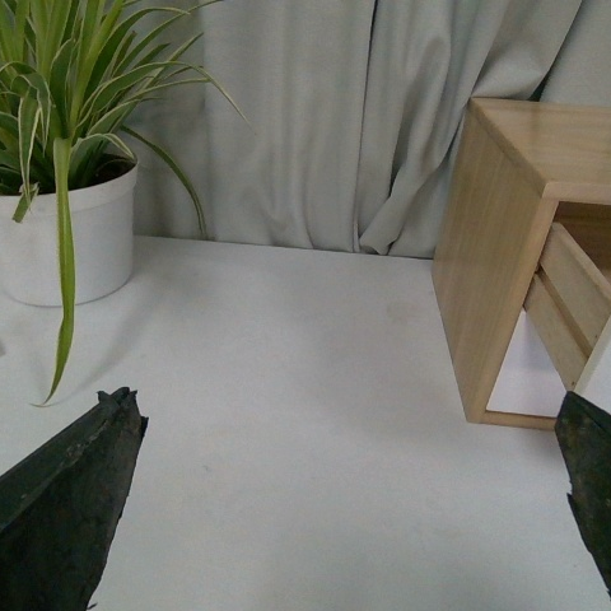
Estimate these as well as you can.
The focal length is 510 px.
- would 39 centimetres of forward travel leave the gripper short of the plant
Return a boolean.
- false
- How big a vertical shift, in the gripper's own frame, aims the gripper at the plant?
- Approximately 1.3 centimetres up.
- Camera view: the plant left or right of the gripper?
- Left, judging by the image.
